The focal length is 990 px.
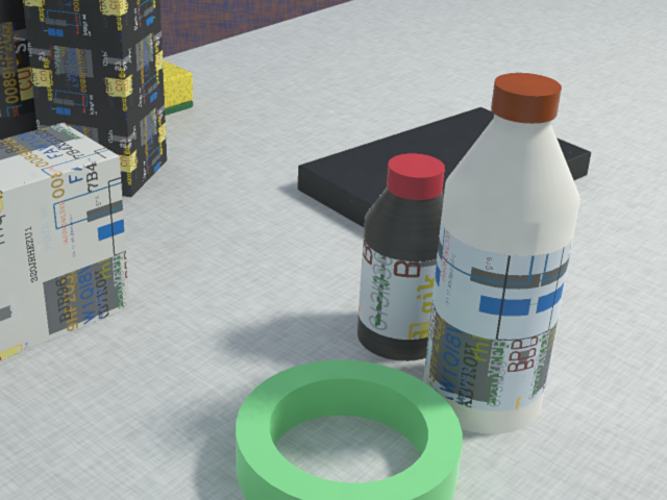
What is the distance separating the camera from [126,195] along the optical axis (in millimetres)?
723

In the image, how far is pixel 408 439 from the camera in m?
0.505

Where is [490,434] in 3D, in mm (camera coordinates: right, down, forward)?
(80, 95, 512)

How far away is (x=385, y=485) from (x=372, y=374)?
0.081 m

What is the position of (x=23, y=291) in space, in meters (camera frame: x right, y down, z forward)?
(-0.170, 0.023, 0.537)

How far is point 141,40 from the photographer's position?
0.694 m

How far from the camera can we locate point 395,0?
120.0 centimetres

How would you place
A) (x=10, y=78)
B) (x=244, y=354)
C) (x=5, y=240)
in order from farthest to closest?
(x=10, y=78) > (x=244, y=354) > (x=5, y=240)

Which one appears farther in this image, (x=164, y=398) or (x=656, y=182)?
(x=656, y=182)

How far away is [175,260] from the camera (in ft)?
2.126

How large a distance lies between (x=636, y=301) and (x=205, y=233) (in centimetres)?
28.6

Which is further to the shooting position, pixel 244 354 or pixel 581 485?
pixel 244 354

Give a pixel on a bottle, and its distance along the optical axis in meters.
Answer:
(502, 261), 0.462 meters

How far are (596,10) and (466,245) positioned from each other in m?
0.817

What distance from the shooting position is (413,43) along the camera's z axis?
1.060m

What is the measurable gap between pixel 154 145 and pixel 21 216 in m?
0.241

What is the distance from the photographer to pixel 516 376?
495 mm

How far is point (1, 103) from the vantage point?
736 mm
